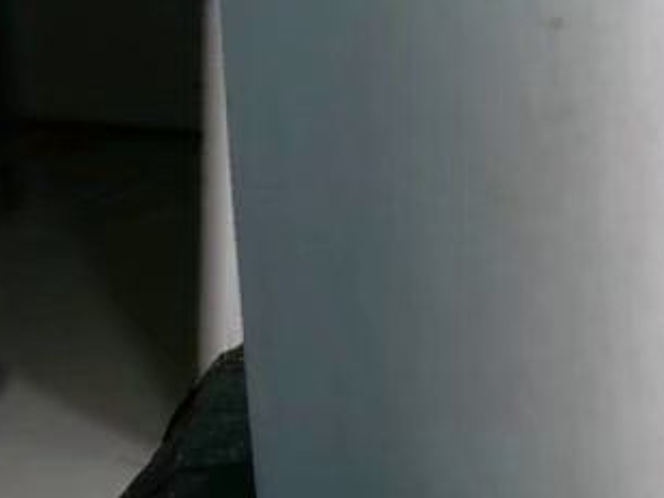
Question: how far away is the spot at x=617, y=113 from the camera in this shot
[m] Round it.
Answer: Approximately 0.05 meters.

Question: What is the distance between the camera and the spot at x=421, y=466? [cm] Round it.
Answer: Its depth is about 5 centimeters.

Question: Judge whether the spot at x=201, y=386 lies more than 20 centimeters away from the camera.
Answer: no

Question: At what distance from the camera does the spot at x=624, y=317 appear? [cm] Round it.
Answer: It's roughly 5 centimeters from the lens.

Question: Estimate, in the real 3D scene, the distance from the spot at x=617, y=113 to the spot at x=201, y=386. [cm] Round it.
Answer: My estimate is 5 centimeters.

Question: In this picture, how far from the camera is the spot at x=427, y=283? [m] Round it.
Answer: 0.05 meters.

